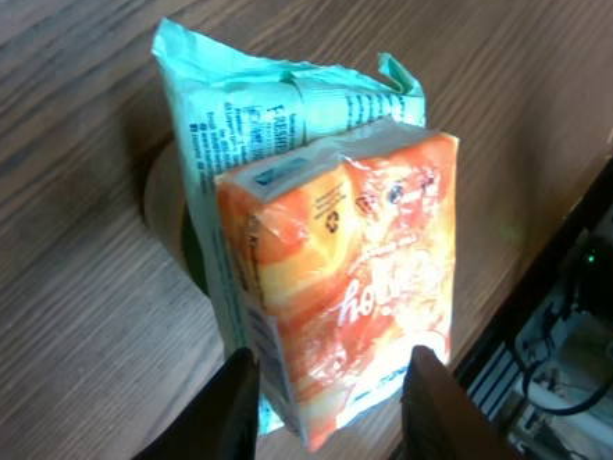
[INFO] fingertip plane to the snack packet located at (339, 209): 15 mm
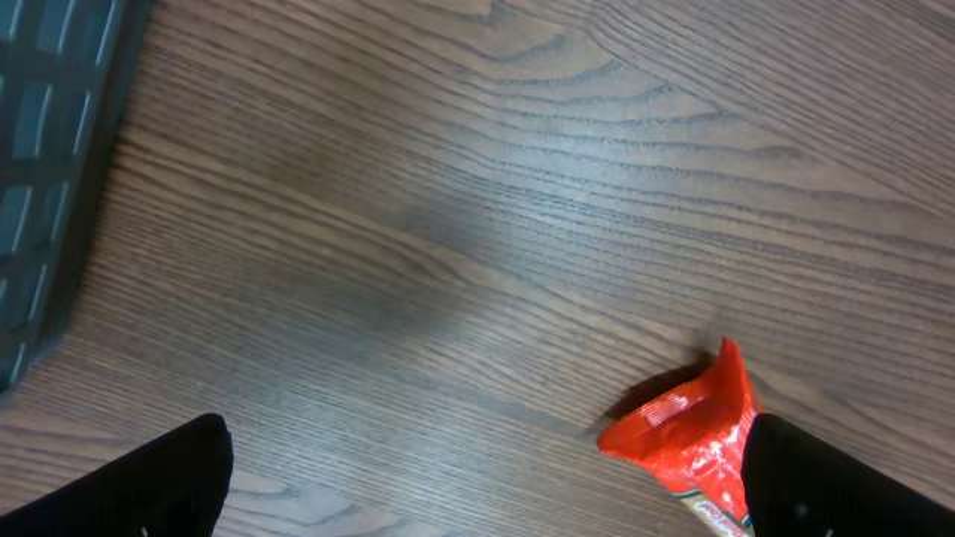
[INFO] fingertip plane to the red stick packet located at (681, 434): 131 mm
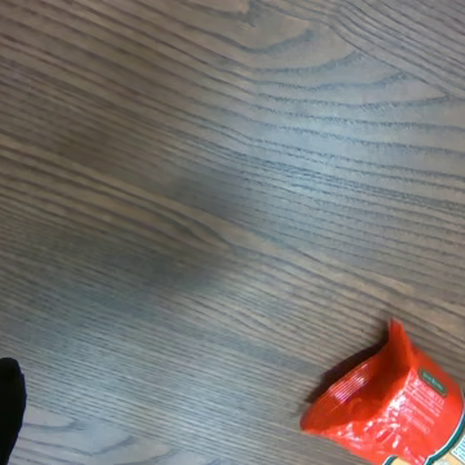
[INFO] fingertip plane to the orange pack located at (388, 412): 116 mm
